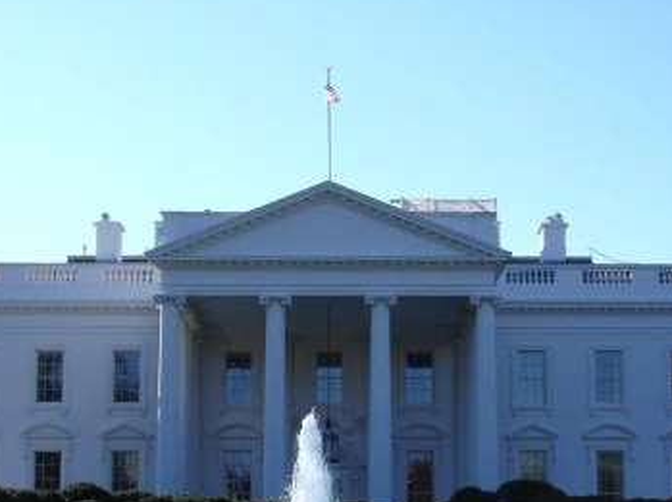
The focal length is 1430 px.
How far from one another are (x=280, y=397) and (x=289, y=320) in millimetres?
4556

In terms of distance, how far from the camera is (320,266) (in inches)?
1800

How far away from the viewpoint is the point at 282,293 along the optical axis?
45.8 metres

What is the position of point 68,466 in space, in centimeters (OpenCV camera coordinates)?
(-923, 743, 4905)

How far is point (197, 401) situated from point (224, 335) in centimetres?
265

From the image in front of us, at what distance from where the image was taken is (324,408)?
50091mm

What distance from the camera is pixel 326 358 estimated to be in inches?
2009

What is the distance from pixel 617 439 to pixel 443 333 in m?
7.15

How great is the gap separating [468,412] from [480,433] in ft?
9.12

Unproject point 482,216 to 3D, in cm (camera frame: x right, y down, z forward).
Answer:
(486, -114, 4753)

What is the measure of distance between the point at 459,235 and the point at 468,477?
831cm

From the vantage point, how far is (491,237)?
47.3 meters

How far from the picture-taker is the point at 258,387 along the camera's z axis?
165 feet

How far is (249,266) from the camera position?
45885 millimetres

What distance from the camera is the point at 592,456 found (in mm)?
49466

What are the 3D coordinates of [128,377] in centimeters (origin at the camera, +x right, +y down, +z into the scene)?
(-723, 442, 4966)

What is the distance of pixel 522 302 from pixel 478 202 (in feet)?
20.0

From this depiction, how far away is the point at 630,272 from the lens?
50710mm
